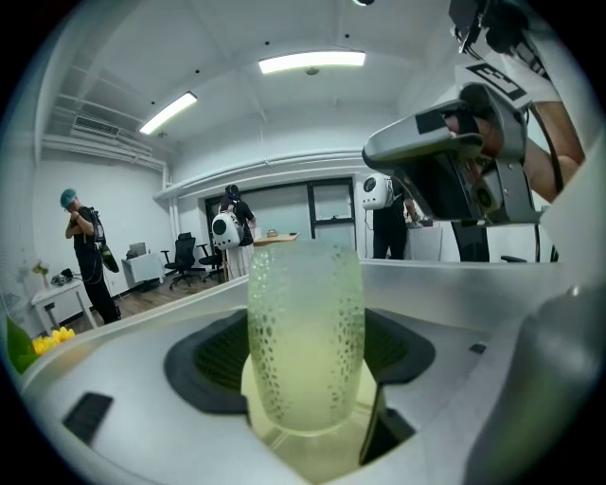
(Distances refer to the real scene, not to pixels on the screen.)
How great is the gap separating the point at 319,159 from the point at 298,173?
501mm

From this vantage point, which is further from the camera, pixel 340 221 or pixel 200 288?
pixel 340 221

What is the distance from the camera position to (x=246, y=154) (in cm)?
232.1

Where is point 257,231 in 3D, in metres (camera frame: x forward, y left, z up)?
(2.157, 0.740, 0.128)

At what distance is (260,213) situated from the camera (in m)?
2.87

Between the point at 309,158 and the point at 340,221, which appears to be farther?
the point at 340,221

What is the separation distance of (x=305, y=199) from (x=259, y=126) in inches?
66.50

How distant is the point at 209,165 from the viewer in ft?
7.73

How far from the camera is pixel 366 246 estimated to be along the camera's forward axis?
2.75 metres

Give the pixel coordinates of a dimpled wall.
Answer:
(305, 332)

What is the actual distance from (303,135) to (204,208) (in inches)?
101.46

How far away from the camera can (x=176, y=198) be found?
8.251ft

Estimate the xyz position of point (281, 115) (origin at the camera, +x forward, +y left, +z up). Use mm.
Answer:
(2162, 431, 2349)

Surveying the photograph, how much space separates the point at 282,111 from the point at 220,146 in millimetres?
1394

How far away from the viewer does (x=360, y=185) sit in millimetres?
2470

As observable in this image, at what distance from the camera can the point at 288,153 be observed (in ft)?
6.40

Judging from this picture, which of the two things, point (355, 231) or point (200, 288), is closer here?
point (200, 288)

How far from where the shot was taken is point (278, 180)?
249.8cm
